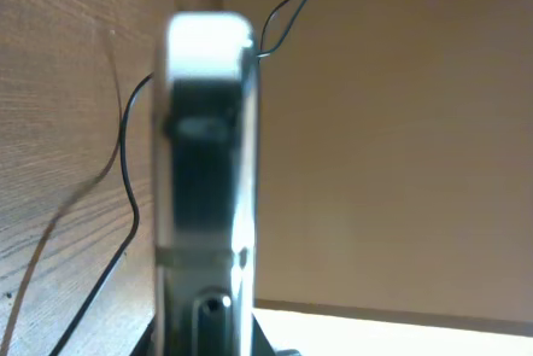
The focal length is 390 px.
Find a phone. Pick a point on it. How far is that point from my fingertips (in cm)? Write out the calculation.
Where the fingertips would meet: pixel (209, 309), depth: about 9.5 cm
Phone: pixel (205, 95), depth: about 5.5 cm
Forward = object depth - fingertip depth = 5.5 - 9.5 = -4.0 cm
Right of the fingertips: about 0.0 cm
Down from the fingertips: about -4.4 cm
Total distance = sqrt(forward^2 + right^2 + down^2) = sqrt((-4.0)^2 + 0.0^2 + (-4.4)^2) = 5.9 cm
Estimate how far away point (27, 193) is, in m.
0.228
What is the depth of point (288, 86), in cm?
92.8
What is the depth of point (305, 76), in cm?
91.6
